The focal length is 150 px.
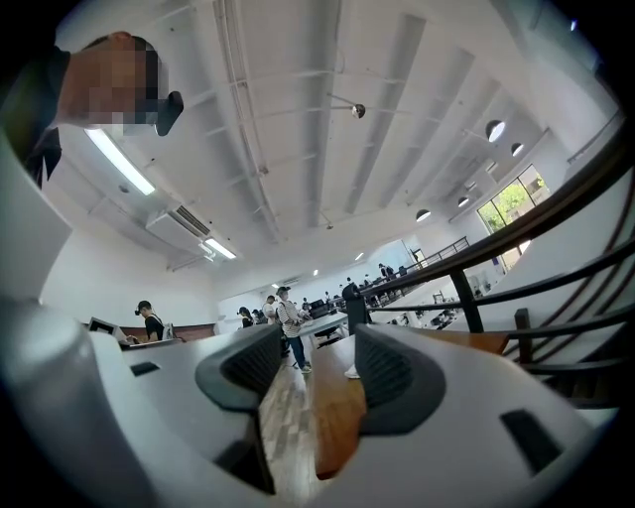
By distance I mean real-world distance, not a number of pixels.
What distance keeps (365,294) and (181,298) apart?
427.6 cm

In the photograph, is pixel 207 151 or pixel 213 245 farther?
pixel 213 245

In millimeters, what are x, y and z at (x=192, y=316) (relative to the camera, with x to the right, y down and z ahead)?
(-3277, 1736, 3114)

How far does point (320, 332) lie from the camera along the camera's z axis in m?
3.041

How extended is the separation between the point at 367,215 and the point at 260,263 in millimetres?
4186

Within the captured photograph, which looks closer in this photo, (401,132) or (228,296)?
(401,132)

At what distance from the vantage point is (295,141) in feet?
7.539

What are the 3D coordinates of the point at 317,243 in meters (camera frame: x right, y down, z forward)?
(0.050, -0.241, 5.013)

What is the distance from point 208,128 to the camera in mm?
1429

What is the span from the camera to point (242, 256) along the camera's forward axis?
464.1 cm

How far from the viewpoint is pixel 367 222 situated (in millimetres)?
5289

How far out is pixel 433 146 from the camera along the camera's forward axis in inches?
117.24

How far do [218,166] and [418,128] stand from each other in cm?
437.6

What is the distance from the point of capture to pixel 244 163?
2078 mm

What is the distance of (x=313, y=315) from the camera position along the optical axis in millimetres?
3512

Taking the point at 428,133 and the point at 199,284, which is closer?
the point at 428,133

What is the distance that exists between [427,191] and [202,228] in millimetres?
7133

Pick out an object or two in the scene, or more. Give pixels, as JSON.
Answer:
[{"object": "table", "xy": [337, 418]}]
